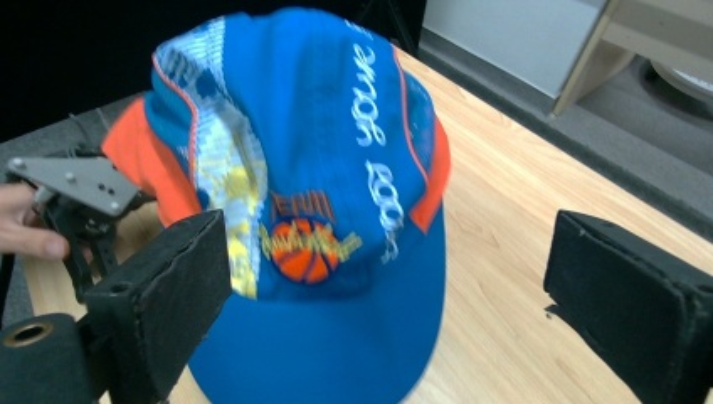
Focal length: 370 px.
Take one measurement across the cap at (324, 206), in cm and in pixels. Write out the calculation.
Actual size ≈ 14.9 cm
Endpoints: (158, 206), (443, 206)
Apparent size = 443 − 158 = 285 px
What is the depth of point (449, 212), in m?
0.421
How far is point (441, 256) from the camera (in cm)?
20.6
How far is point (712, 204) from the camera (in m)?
1.198
